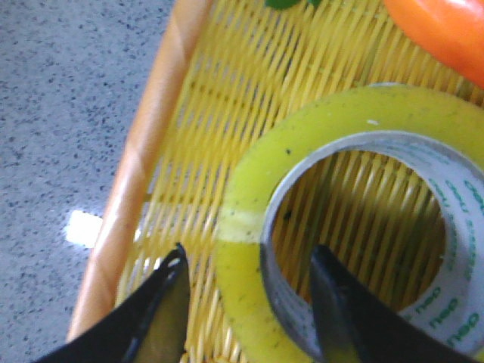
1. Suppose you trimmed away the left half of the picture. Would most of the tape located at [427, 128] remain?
yes
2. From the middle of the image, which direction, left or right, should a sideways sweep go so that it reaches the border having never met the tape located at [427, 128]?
left
